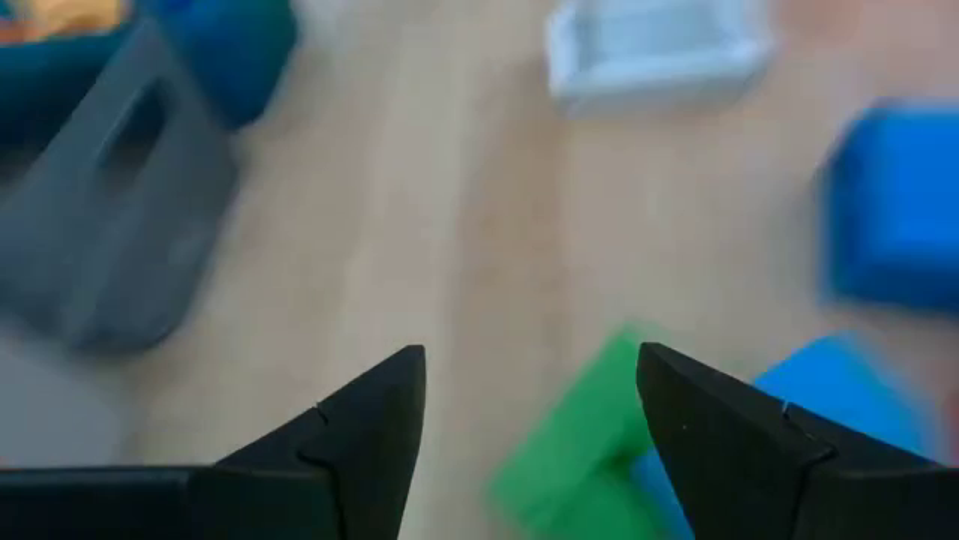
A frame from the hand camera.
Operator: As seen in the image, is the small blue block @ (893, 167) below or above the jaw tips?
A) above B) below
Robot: A
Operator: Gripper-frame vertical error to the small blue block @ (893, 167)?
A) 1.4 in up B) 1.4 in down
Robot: A
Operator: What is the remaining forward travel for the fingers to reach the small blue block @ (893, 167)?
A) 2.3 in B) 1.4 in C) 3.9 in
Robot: A
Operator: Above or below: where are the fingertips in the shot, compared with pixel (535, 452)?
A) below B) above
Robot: B
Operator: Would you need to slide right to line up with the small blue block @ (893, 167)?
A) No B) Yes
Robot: B
